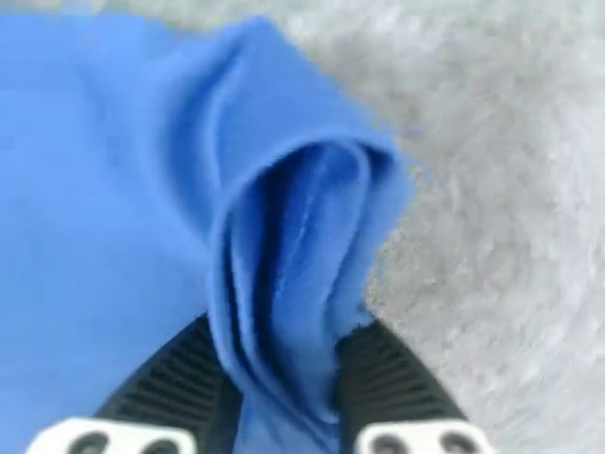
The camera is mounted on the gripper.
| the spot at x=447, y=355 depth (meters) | 0.197 |
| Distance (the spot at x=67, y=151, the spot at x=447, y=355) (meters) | 0.173 |
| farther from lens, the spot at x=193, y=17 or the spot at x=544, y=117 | spot at x=544, y=117 |
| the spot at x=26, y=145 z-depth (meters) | 0.126 |
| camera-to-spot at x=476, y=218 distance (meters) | 0.178 |
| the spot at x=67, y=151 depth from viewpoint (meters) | 0.129 |
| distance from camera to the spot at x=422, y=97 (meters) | 0.155 |
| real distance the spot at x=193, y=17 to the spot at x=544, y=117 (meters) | 0.137 |
